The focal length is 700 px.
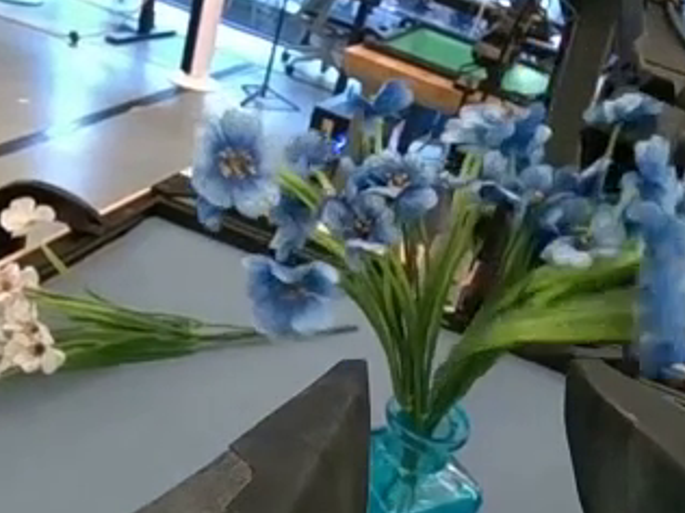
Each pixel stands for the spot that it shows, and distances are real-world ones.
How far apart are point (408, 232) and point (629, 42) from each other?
305 millimetres

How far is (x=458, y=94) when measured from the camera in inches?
74.24

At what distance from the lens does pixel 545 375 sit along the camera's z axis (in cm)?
68.8

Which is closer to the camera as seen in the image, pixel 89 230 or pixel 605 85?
pixel 605 85

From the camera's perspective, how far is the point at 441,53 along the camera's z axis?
226.5cm

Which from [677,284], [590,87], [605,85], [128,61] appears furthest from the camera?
[128,61]

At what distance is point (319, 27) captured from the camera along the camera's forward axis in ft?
14.905

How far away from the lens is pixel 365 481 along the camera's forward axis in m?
0.099

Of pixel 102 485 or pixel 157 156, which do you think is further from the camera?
pixel 157 156

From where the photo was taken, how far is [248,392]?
543 millimetres

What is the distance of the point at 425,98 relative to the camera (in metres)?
1.913

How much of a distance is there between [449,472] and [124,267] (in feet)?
1.292

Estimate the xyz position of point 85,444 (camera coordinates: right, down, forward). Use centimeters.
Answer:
(-16.1, 12.0, 45.5)

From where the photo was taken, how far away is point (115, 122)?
3264 millimetres

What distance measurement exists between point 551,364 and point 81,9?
4662 millimetres

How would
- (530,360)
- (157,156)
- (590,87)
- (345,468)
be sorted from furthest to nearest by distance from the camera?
(157,156) > (530,360) > (590,87) > (345,468)

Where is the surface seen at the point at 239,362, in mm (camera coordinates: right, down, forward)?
(-82, 86, 573)

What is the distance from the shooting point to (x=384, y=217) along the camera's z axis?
288mm

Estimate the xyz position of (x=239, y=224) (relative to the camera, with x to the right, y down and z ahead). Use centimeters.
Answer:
(-10.9, -3.4, 76.9)

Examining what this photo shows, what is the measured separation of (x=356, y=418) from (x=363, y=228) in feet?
0.674

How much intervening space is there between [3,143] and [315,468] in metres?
2.972

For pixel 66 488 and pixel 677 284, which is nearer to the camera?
pixel 677 284

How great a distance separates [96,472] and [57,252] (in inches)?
9.87
